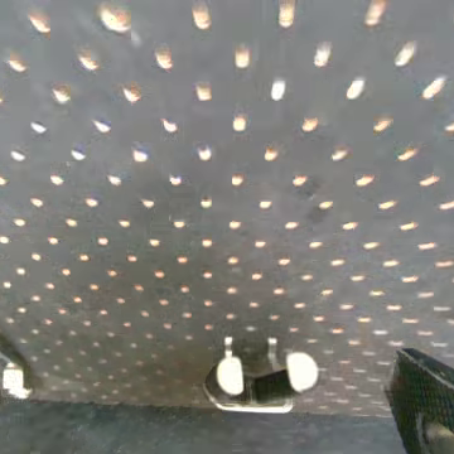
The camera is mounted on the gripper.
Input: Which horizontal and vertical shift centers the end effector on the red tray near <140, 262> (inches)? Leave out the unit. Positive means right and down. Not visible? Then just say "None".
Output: None
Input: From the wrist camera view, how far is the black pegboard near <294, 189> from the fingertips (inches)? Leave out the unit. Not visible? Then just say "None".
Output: 3.9
